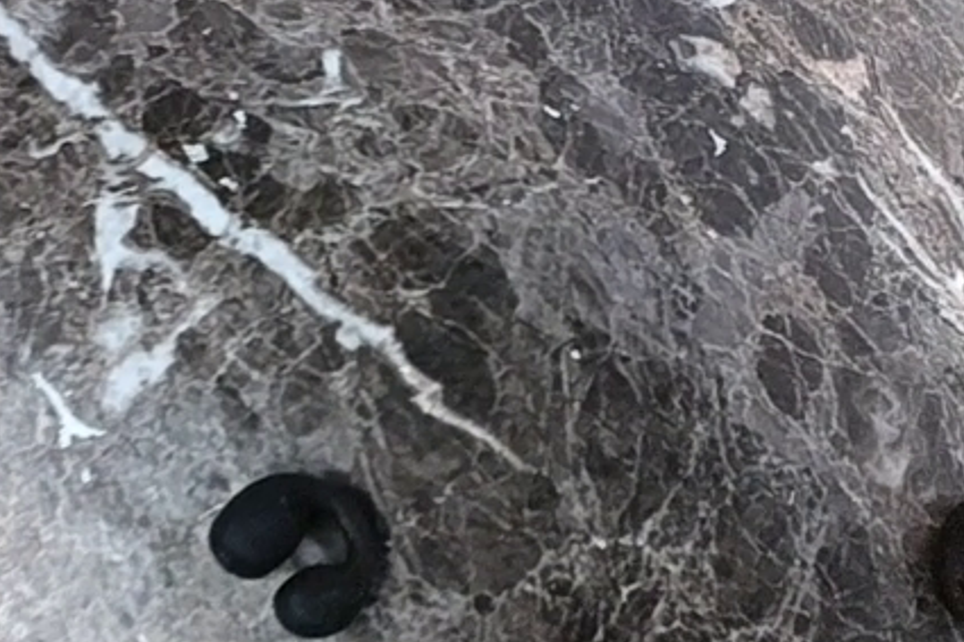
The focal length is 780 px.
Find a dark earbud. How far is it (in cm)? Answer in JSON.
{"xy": [259, 531], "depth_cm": 11.0}
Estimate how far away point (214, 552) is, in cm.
11.2
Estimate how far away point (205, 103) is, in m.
0.152
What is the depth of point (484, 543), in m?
0.122
